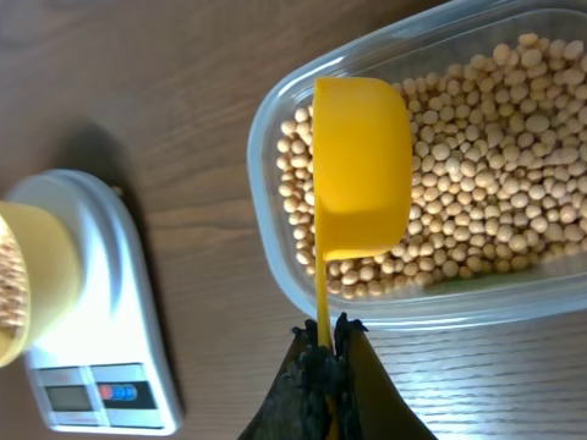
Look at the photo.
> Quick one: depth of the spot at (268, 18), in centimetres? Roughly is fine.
26 centimetres
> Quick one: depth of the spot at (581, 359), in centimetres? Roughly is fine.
19 centimetres
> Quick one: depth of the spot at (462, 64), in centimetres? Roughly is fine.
17 centimetres
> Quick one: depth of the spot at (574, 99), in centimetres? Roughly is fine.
15 centimetres
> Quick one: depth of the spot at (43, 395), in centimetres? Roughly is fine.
37 centimetres
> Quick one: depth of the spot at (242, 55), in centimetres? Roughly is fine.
27 centimetres
